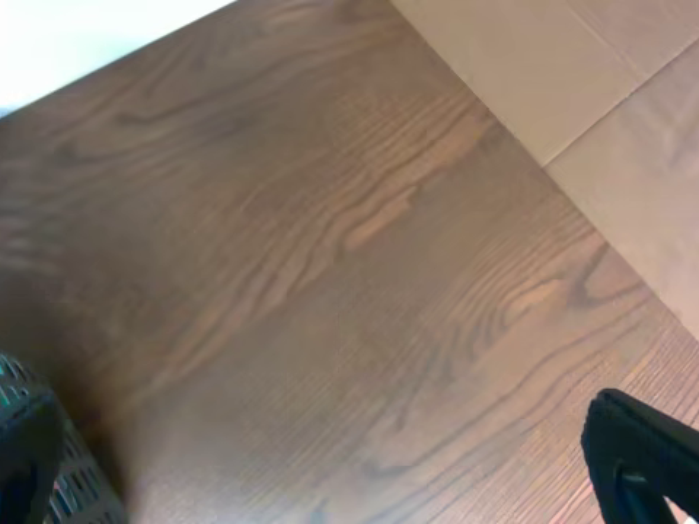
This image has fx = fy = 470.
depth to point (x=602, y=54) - 47 cm
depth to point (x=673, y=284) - 56 cm
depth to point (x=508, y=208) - 59 cm
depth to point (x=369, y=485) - 47 cm
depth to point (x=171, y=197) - 52 cm
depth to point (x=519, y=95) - 57 cm
